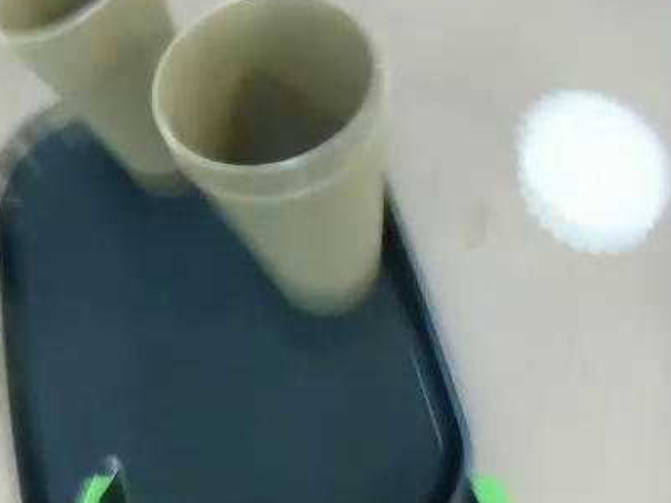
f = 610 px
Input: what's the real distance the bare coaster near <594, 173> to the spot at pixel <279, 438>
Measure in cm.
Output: Estimated: 24.7cm.
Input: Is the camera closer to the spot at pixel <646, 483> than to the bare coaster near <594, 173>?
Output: yes
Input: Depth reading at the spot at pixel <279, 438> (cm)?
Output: About 32.1cm from the camera.
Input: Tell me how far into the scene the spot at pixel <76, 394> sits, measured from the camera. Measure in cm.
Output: Looks like 34.4cm.
